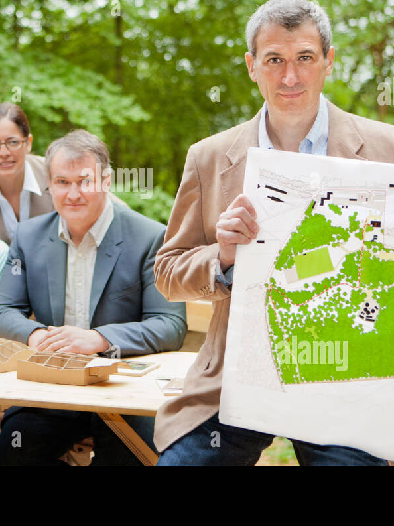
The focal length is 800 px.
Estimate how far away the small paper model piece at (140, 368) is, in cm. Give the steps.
Opposite edges: (117, 364), (159, 367)
True size ≈ 17.4 cm
Size in pixels = √((159 − 117)² + (367 − 364)²) = 42 px
Distance from the camera = focal length × true size / size in pixels = 800 × 17.4 / 42 = 331.4 cm
